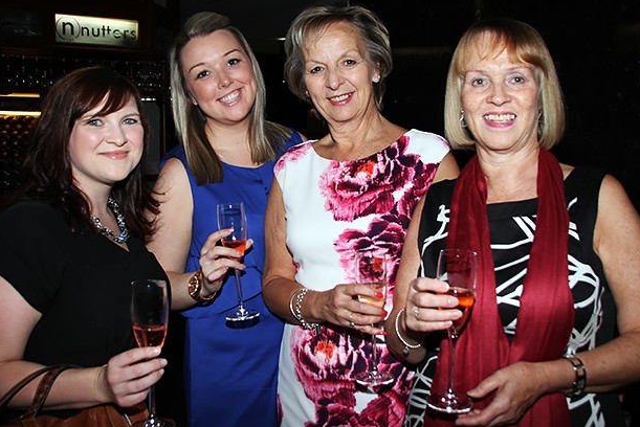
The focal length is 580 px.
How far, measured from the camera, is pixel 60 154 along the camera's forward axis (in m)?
1.94

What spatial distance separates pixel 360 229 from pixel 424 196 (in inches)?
10.7

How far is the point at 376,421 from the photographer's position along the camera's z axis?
214cm

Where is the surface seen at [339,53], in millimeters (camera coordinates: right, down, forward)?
(79, -631, 2284)

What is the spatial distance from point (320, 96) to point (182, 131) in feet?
2.55

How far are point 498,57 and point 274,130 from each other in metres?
1.36

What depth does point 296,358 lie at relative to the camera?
229cm

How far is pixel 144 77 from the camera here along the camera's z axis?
23.4ft

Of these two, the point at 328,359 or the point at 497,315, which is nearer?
the point at 497,315

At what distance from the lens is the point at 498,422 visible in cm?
154

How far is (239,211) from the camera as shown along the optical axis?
91.2 inches

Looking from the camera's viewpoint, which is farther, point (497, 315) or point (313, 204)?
point (313, 204)

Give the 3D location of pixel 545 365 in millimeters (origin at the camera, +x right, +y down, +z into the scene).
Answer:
(620, 420, 1602)

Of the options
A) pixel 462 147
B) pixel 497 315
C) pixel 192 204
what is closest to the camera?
pixel 497 315

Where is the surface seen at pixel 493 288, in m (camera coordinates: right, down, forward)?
(0.52, 0.22, 1.73)

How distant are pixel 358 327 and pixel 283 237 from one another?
2.20 feet

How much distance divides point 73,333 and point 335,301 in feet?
2.67

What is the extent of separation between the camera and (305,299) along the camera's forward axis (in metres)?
2.13

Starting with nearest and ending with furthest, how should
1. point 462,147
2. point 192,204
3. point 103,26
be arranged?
1. point 462,147
2. point 192,204
3. point 103,26

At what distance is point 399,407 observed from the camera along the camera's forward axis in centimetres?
214

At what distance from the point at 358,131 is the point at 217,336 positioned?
109 cm

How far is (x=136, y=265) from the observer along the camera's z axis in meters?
2.05

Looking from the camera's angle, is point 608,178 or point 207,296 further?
point 207,296
